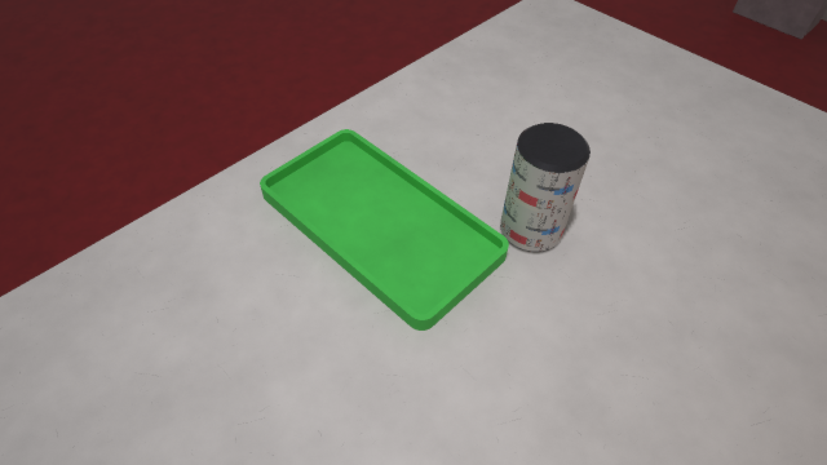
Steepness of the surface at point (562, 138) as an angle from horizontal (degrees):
0
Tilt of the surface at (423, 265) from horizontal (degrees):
0
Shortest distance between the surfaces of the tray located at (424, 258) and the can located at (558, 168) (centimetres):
1
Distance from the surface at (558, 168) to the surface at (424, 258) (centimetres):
16
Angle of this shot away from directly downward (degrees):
40
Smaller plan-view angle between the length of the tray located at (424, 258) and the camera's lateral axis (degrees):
44
